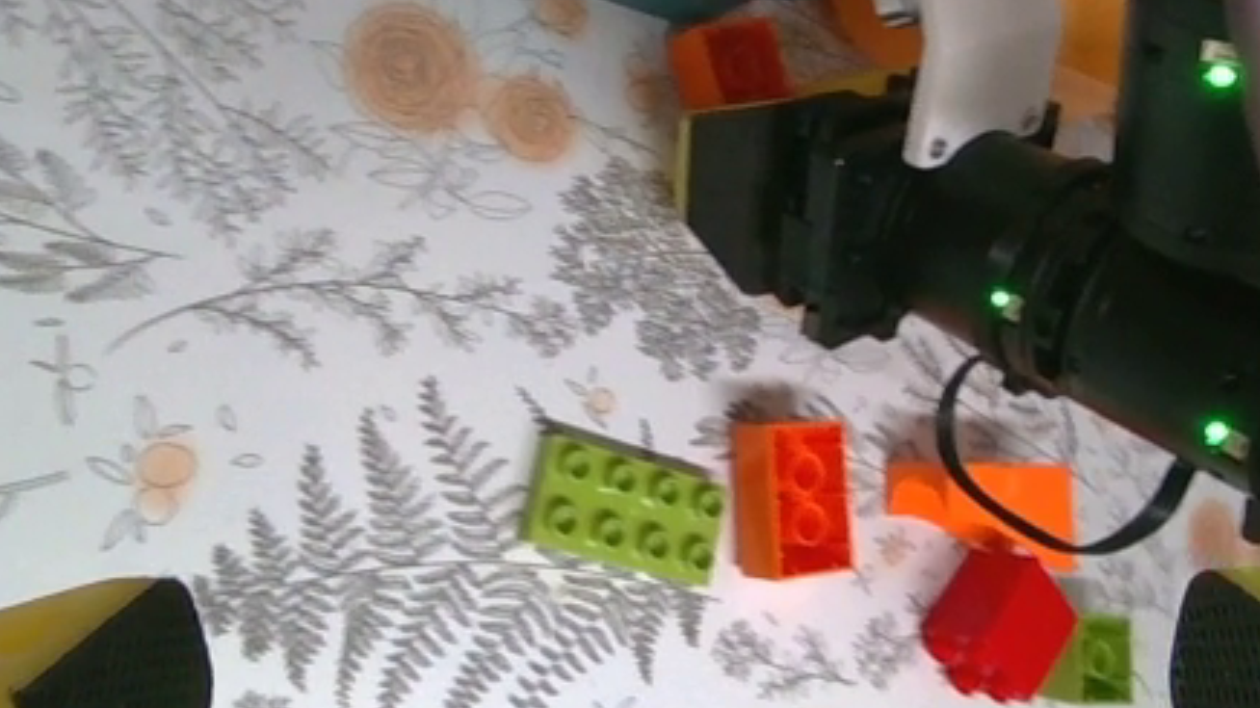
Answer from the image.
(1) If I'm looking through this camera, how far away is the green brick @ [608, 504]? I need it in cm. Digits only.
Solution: 33.2
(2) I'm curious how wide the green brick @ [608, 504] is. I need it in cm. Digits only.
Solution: 3.1
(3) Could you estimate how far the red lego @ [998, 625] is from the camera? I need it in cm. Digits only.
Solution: 38.0
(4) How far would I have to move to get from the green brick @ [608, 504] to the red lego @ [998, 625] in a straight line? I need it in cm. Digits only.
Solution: 14.8
